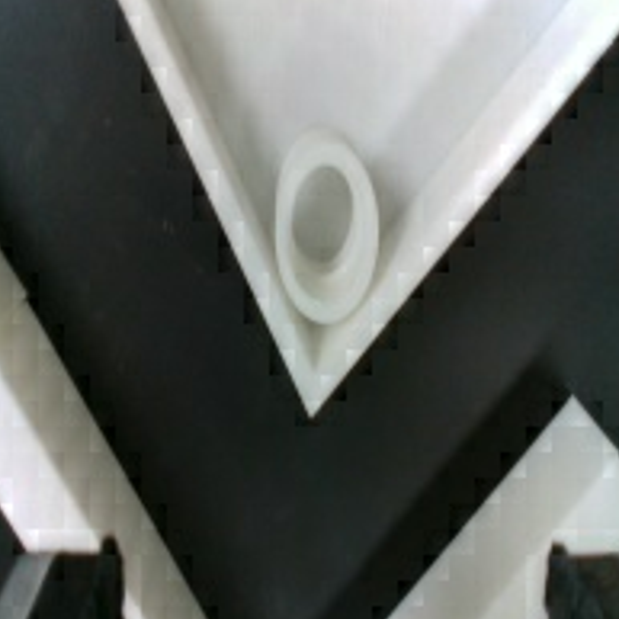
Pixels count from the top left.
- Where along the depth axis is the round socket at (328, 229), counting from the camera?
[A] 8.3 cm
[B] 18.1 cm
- B
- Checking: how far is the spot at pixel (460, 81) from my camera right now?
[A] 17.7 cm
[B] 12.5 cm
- A
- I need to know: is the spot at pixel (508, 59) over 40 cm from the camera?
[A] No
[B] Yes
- A
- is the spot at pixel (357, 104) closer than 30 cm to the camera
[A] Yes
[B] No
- A
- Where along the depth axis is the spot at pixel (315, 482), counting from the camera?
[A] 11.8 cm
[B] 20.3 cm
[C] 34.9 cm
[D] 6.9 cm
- B
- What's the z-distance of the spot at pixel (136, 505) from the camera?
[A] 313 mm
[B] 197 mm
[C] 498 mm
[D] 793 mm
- B
